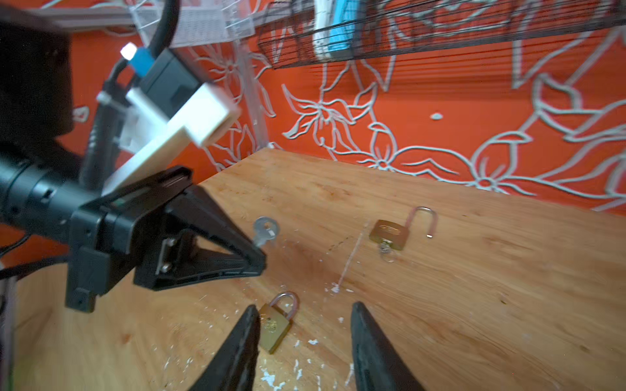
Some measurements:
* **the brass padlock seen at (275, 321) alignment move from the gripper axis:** 4 centimetres to the left and 19 centimetres down.
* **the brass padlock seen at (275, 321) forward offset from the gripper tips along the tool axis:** 13 centimetres.
